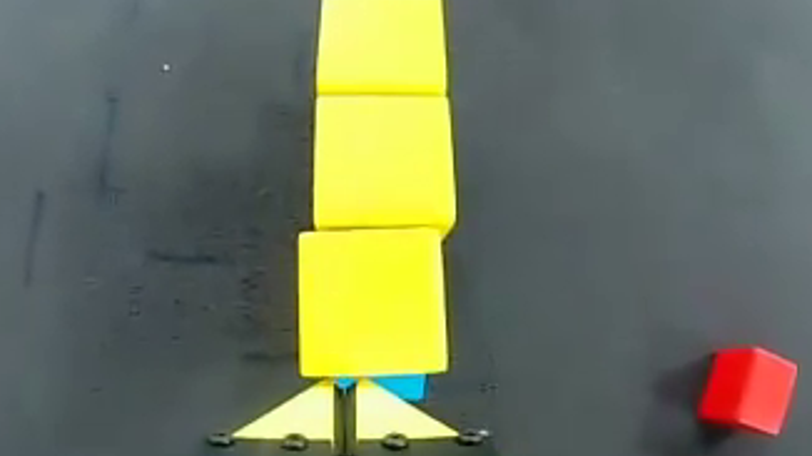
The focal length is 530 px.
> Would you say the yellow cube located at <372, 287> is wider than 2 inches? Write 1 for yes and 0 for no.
0
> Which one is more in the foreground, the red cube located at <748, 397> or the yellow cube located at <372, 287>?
the yellow cube
